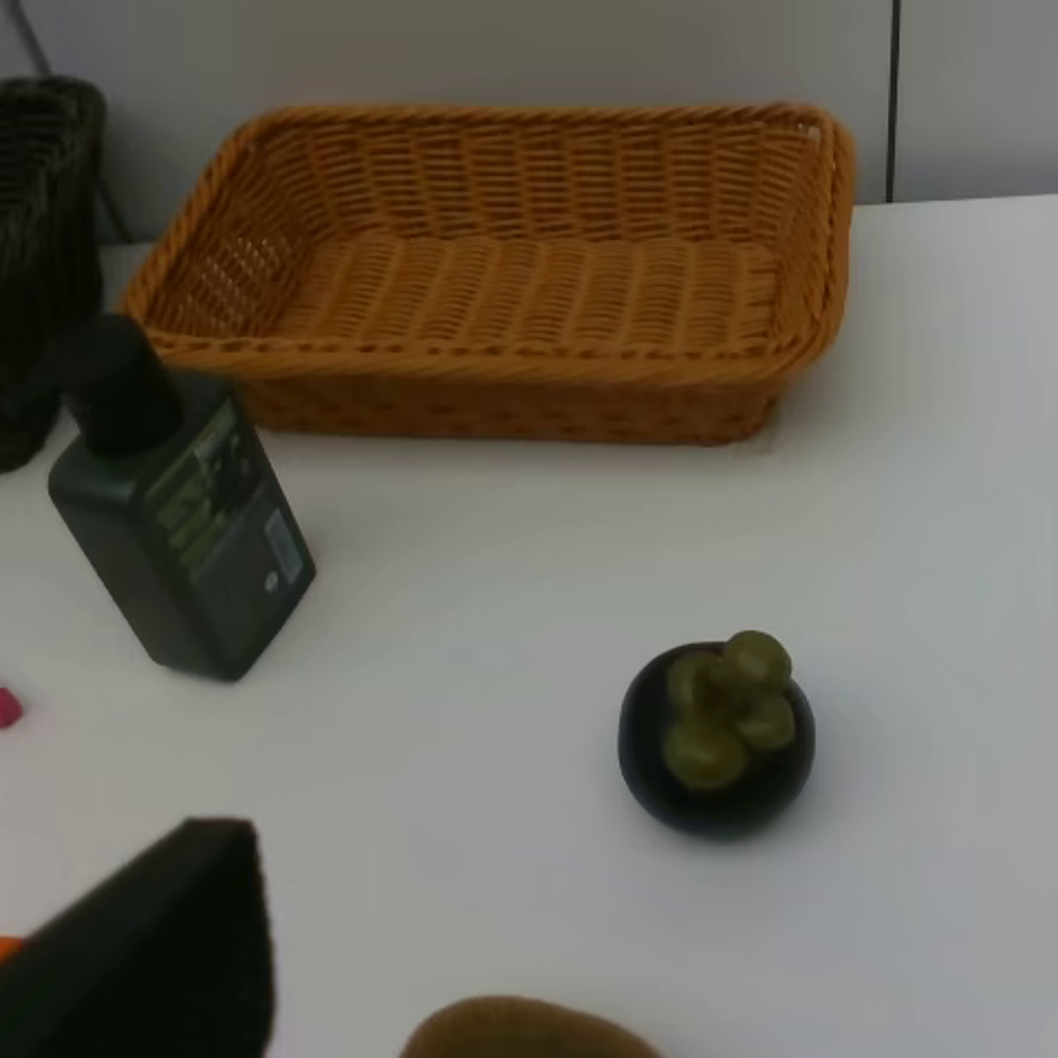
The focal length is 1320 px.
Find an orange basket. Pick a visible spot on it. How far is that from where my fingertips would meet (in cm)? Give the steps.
Where the fingertips would meet: at (738, 879), depth ~ 12.0 cm
Orange basket: at (497, 265), depth ~ 67.9 cm
Forward = object depth - fingertip depth = 67.9 - 12.0 = 55.9 cm
Right of the fingertips ~ -10.2 cm
Down from the fingertips ~ -17.0 cm
Straight-line distance = sqrt(forward**2 + right**2 + down**2) = sqrt(55.9**2 + (-10.2)**2 + (-17.0)**2) = 59.3 cm
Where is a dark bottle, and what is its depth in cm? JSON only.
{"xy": [181, 514], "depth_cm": 44.2}
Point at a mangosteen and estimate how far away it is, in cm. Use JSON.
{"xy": [715, 735], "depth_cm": 40.4}
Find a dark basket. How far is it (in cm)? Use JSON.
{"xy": [36, 221], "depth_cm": 59.8}
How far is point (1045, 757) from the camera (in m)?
0.447
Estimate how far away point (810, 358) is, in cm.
51.8
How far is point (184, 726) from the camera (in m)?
0.486
